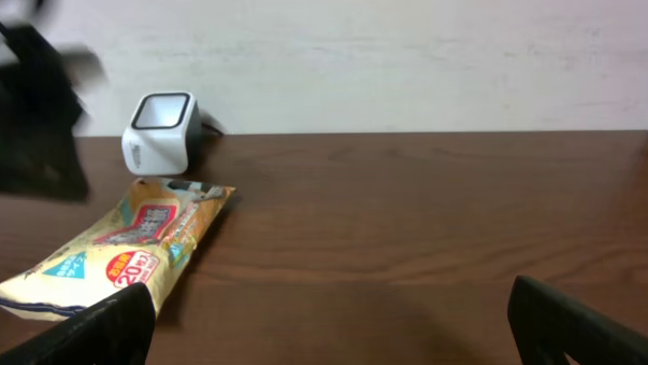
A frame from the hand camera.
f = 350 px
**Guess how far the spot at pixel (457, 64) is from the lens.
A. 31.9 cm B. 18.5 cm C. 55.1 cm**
C.

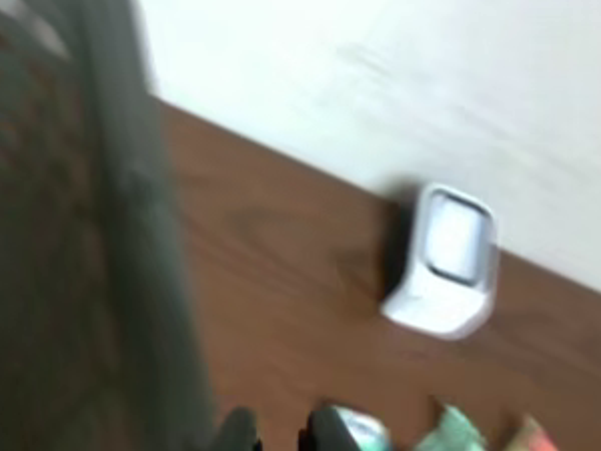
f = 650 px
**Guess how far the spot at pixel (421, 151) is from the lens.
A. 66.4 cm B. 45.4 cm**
A.

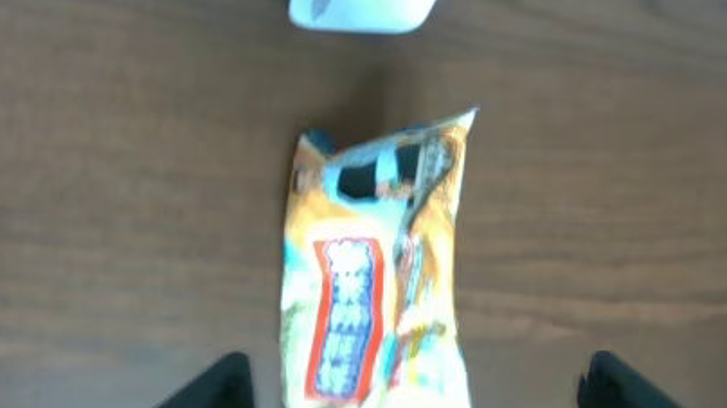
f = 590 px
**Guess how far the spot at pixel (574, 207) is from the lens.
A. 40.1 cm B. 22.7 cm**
A.

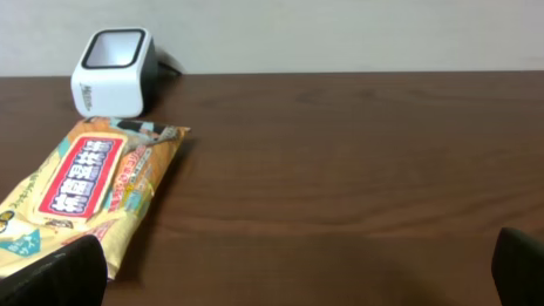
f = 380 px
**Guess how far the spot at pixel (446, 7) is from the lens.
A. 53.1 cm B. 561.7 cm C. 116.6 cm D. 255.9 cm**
A.

